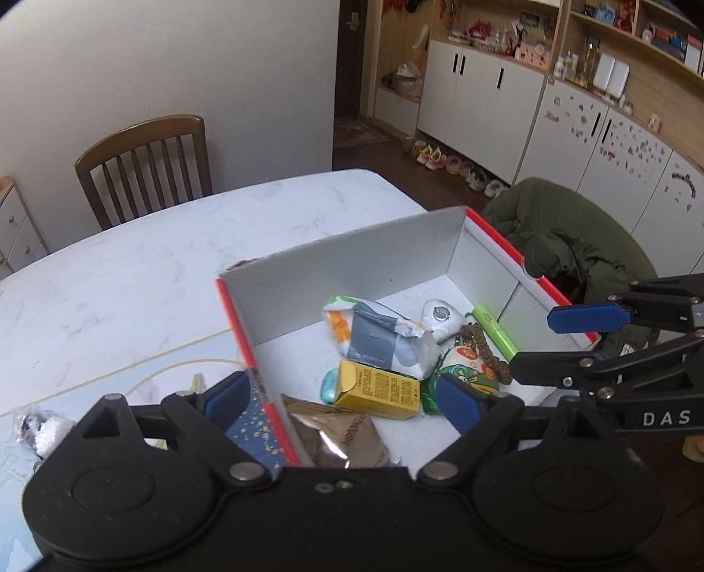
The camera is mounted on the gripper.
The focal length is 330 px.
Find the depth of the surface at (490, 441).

7 centimetres

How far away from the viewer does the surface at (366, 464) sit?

22 centimetres

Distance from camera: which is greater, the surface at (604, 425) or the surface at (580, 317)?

the surface at (580, 317)

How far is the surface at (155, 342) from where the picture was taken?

33 centimetres

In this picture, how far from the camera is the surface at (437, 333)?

34 centimetres

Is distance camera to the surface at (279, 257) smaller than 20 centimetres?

no

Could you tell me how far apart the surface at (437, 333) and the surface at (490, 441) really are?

28 centimetres

